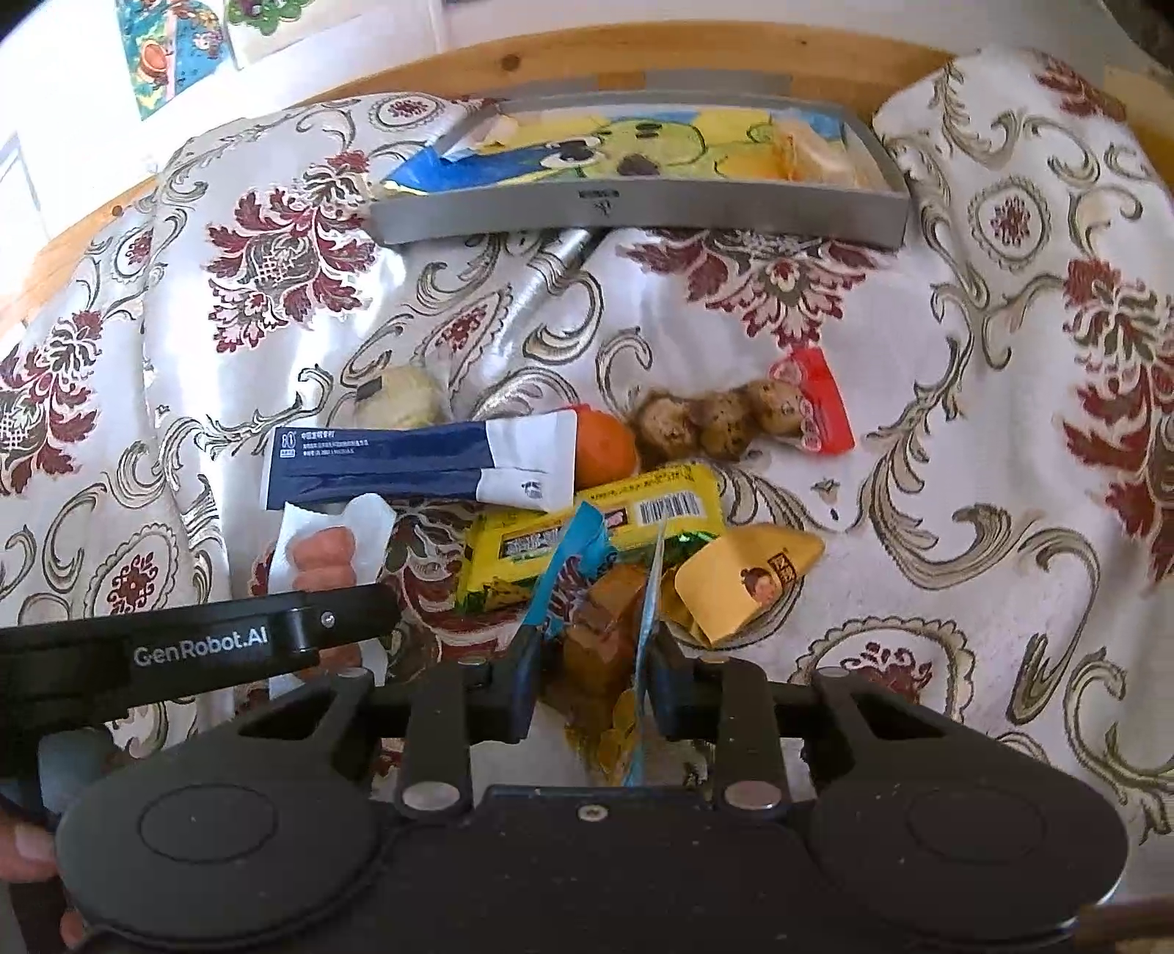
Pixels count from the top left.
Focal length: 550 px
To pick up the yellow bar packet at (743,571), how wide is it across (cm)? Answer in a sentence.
To fit around the yellow bar packet at (743,571), the fingers should spread 3.0 centimeters.
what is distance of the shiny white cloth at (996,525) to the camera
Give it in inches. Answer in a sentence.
In this image, the depth of the shiny white cloth at (996,525) is roughly 6.8 inches.
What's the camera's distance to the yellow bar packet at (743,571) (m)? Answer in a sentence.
The distance between the lens and the yellow bar packet at (743,571) is 0.183 meters.
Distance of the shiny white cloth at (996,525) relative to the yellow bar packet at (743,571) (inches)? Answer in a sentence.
The direct distance between the yellow bar packet at (743,571) and the shiny white cloth at (996,525) works out to 4.3 inches.
